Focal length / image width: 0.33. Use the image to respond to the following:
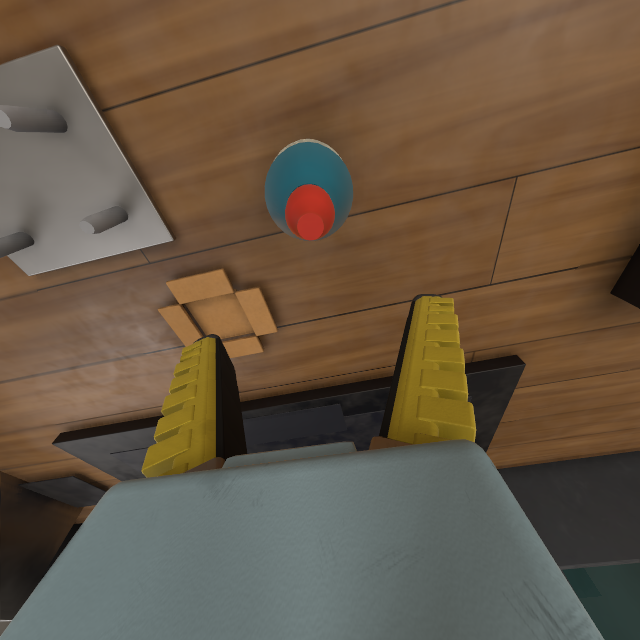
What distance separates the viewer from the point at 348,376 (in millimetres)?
459

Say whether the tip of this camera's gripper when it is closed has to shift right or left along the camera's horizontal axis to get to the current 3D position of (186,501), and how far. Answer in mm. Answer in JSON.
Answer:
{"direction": "left", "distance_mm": 23}

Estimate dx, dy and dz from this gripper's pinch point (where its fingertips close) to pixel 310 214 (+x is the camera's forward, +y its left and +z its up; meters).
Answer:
(-0.034, 0.002, 0.056)

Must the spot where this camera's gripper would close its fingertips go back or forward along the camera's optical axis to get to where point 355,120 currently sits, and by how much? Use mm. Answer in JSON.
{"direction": "forward", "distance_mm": 91}

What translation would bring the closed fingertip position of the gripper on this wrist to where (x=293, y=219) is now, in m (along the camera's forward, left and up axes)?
(-0.022, 0.011, 0.059)

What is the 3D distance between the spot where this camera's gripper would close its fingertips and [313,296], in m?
0.213

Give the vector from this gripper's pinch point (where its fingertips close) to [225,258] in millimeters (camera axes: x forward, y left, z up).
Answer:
(168, 119, 88)

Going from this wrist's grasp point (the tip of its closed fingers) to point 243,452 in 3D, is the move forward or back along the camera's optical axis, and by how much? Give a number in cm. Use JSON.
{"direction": "back", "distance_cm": 5.0}

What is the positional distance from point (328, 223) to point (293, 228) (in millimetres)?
18

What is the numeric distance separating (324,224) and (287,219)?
0.067ft

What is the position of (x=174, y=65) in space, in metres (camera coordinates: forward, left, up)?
(0.204, 0.123, 0.215)

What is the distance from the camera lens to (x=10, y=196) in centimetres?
25.0

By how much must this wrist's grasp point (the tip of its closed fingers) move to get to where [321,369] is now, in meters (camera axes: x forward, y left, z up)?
(0.304, -0.005, -0.082)

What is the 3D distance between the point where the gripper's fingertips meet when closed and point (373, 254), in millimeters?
210

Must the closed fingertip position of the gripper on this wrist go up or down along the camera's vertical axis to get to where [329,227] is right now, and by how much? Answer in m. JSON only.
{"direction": "up", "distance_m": 0.058}

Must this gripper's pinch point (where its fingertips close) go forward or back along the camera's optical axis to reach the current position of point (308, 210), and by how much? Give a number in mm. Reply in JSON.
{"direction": "back", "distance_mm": 30}

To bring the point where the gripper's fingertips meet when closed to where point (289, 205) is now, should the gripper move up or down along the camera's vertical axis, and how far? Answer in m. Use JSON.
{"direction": "up", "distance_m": 0.066}

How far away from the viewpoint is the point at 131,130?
0.749ft

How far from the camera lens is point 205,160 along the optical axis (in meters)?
0.245

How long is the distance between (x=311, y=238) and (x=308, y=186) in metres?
0.030
